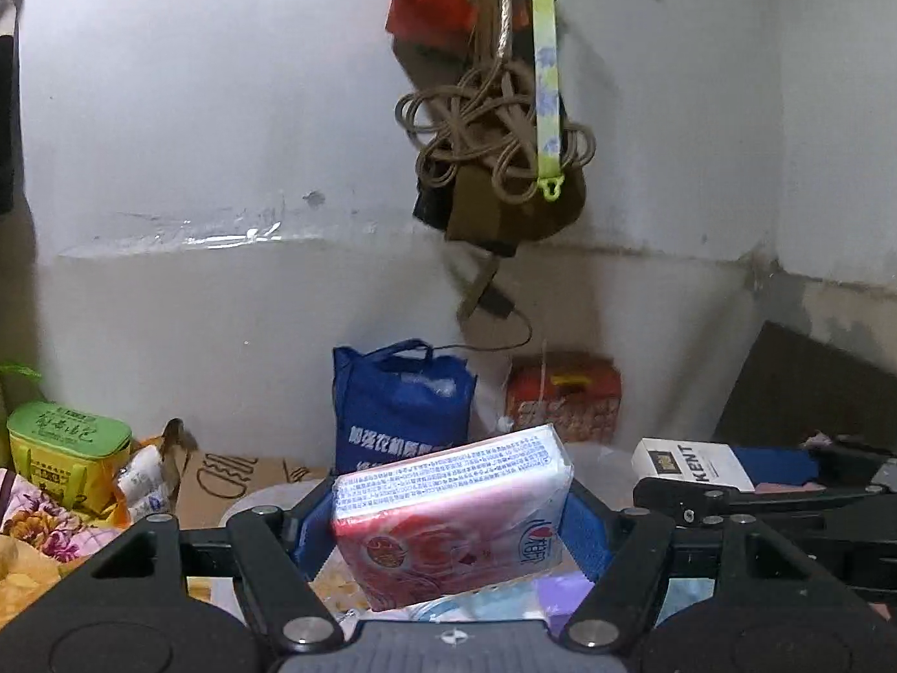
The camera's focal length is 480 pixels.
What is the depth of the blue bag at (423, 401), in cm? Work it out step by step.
Real size ≈ 25.6 cm
Edges: (335, 411), (472, 396)
Size in pixels = √((472 − 335)² + (411 − 396)²) = 138 px
Distance = focal length × real size / size in pixels = 480 × 25.6 / 138 = 89.0 cm
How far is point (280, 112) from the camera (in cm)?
75.2
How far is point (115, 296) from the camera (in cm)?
77.3
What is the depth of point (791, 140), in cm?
95.8
